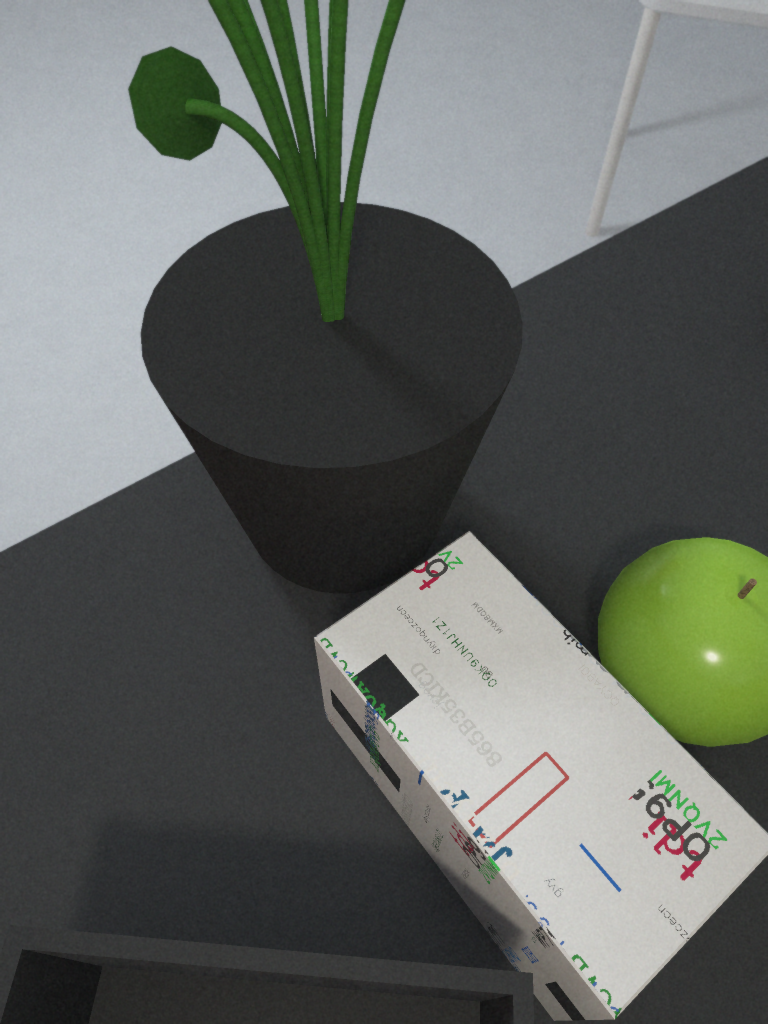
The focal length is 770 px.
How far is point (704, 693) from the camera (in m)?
0.26
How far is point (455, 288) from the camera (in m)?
0.28
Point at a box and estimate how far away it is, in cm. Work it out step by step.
Location: (533, 780)
Opposite edges: (351, 612), (681, 947)
Size in the image = √((681 - 351)² + (947 - 612)²) = 470 px
Real size ≈ 13.1 cm
Distance from the camera = focal length × real size / size in the image = 770 × 13.1 / 470 = 21.5 cm
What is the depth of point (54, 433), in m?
1.30
